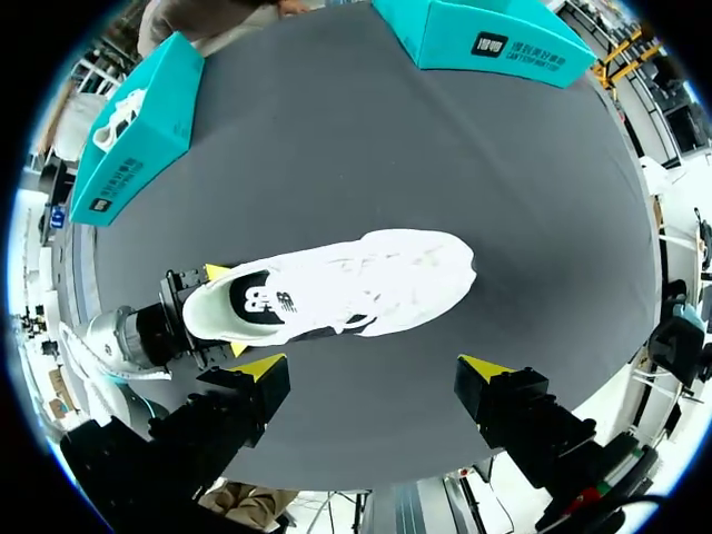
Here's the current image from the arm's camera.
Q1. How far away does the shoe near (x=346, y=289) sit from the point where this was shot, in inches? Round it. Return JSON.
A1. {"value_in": 8}

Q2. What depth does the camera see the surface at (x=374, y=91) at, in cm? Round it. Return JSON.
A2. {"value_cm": 26}

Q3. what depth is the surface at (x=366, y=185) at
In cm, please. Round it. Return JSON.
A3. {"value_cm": 27}

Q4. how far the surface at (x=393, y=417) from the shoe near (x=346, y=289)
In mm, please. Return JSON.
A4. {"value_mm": 207}

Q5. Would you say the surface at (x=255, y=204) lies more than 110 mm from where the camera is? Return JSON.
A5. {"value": true}

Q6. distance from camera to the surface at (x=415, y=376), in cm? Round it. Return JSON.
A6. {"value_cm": 27}

